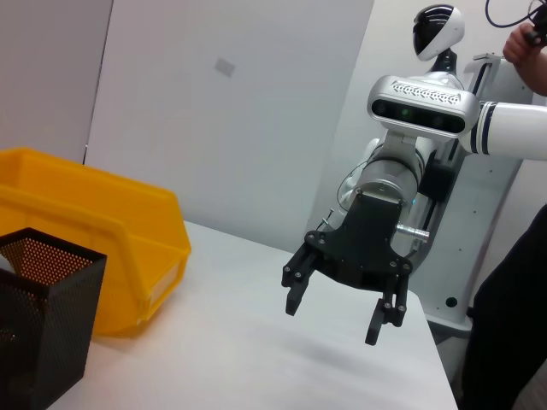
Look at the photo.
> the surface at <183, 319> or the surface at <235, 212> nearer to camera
the surface at <183, 319>
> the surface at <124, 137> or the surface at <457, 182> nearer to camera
the surface at <124, 137>
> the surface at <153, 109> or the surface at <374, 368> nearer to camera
the surface at <374, 368>
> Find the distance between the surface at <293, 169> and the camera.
883mm
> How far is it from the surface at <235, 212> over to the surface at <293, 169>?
126mm
